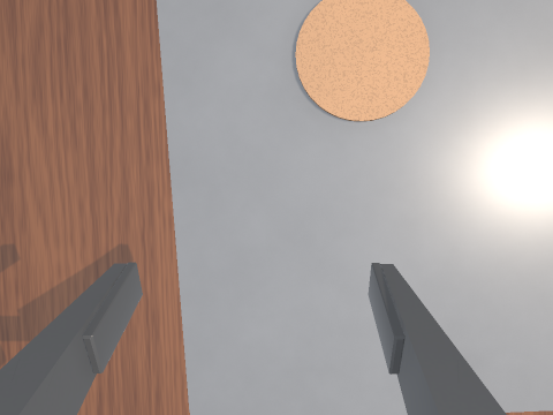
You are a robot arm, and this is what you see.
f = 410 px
How big is the sideways gap from the hand to the coaster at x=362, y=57, and which way (cm)?
right: 6.1
Exercise: find the lateral displacement from the fingertips to the surface at x=357, y=327. (in cm)
right: 6.0
In the robot's wrist image, does the tool tip move up or down to aim at the coaster?
up
